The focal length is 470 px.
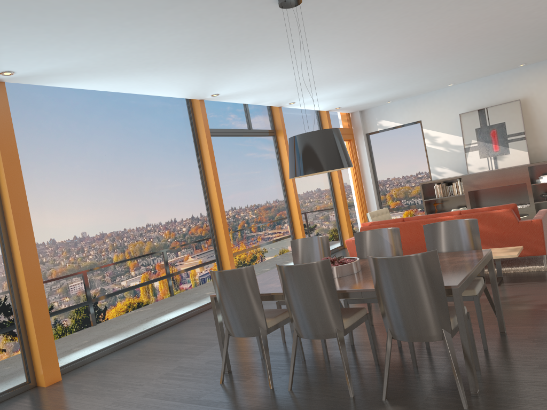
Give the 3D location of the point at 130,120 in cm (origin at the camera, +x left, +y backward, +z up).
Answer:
(193, -640, 109)

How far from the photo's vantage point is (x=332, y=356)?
13.7 ft

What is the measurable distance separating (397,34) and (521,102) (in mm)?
5387

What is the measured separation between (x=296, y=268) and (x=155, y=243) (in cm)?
352

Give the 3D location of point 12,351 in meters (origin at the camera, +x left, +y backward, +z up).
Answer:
(2.63, -4.76, -1.51)

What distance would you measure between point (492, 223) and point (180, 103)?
4695 millimetres

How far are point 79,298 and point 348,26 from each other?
429 cm

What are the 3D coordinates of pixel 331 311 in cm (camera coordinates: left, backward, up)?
(-42, -341, -80)

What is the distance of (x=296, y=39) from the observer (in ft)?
17.3

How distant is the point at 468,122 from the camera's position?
33.6ft

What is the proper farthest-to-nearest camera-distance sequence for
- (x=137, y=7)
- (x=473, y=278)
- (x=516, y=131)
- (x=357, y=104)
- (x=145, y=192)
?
1. (x=357, y=104)
2. (x=516, y=131)
3. (x=145, y=192)
4. (x=137, y=7)
5. (x=473, y=278)

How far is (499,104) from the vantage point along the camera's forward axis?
9894mm

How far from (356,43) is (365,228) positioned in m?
2.55

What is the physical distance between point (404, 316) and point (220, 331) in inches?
70.9

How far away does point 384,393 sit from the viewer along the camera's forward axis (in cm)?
317

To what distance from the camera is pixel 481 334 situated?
12.1ft

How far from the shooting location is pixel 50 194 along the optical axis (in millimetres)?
5326

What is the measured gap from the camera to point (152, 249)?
20.9 ft

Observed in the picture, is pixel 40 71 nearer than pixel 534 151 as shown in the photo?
Yes

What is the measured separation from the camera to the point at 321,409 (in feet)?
10.5

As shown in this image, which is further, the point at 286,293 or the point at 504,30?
the point at 504,30

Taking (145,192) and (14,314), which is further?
(145,192)

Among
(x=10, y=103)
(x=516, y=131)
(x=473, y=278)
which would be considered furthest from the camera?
(x=516, y=131)
